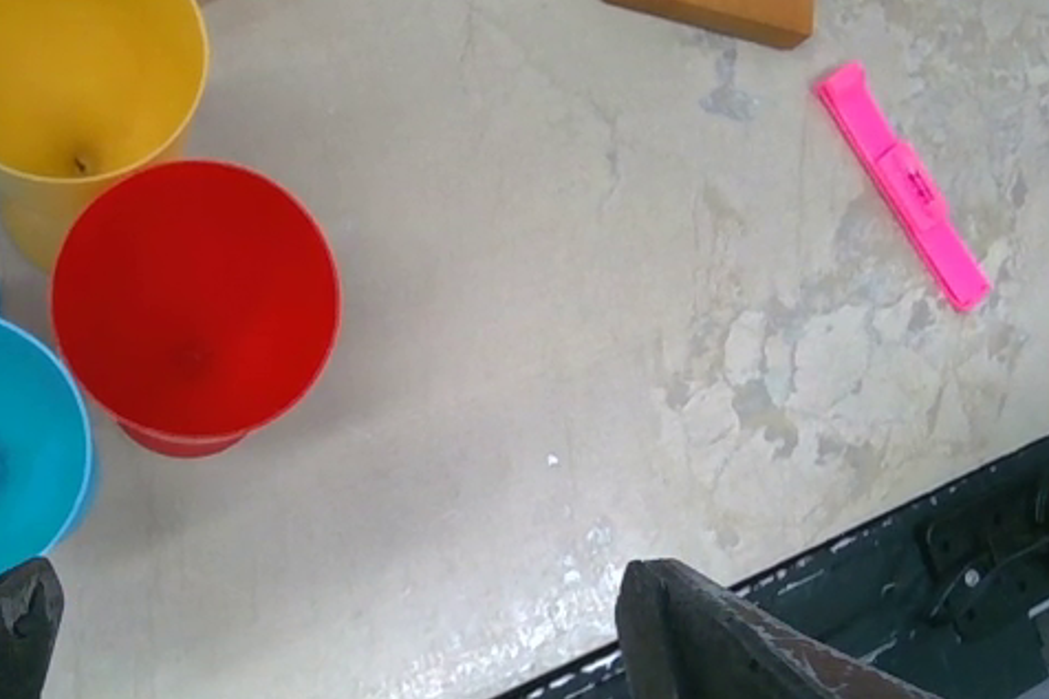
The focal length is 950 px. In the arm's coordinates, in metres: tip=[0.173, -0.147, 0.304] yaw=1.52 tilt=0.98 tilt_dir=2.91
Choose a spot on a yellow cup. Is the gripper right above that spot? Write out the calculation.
Yellow cup: pixel (53, 27)
Going straight down, the gripper lands at: (218, 552)
Gap right in the image ~ -0.070 m
Gap up in the image ~ 0.178 m
Image right, in the arm's axes = (cos(yaw), sin(yaw)) = (cos(1.52), sin(1.52)) = (0.051, 0.999)
Image up, in the arm's axes = (-sin(yaw), cos(yaw)) = (-0.999, 0.051)
Move = gap right * image right + gap up * image up = -0.070 * (0.051, 0.999) + 0.178 * (-0.999, 0.051) = (-0.181, -0.061) m
Goal = tip + move = (0.173, -0.147) + (-0.181, -0.061) = (-0.008, -0.208) m
Length of the move = sqrt((-0.181)**2 + (-0.061)**2) = 0.191 m
Lined up (within 0.02 m)? 0.191 >= 0.02, so no
